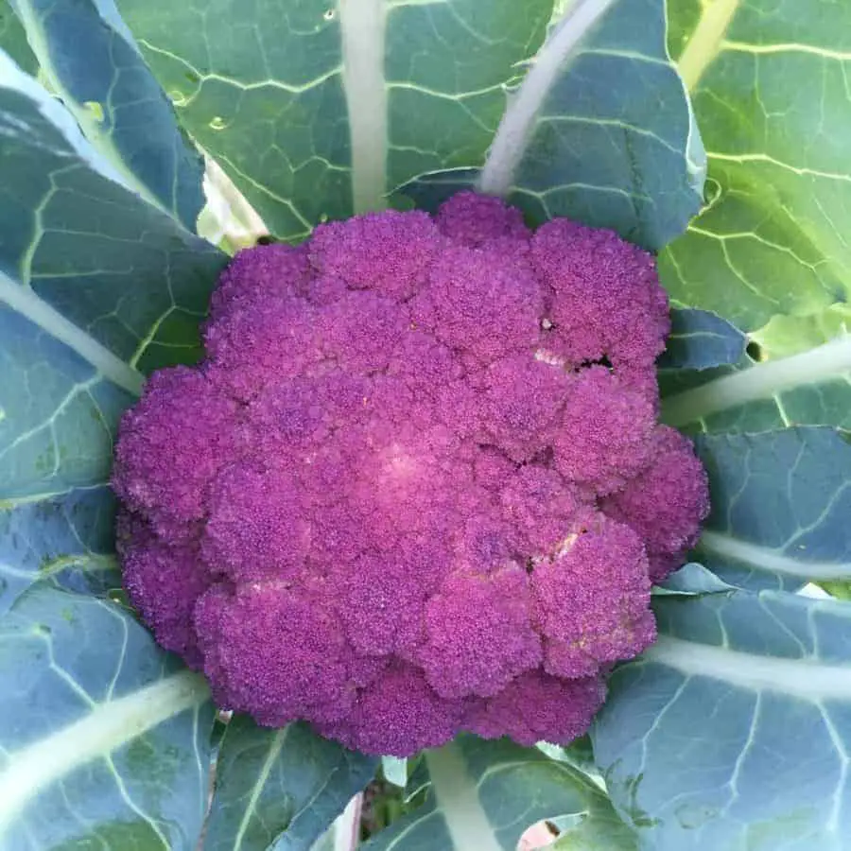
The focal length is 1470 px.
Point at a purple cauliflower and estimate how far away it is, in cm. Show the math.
Pixel: (415, 480)
Edges: (155, 632), (666, 329)
Apparent size = sqrt((666 - 155)^2 + (632 - 329)^2) = 594 px
Physical size: about 17.0 cm
Distance from the camera = focal length * physical size / apparent size = 1470 * 17.0 / 594 = 42.1 cm
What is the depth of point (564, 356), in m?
0.434
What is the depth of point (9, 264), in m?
0.409
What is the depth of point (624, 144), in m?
0.430
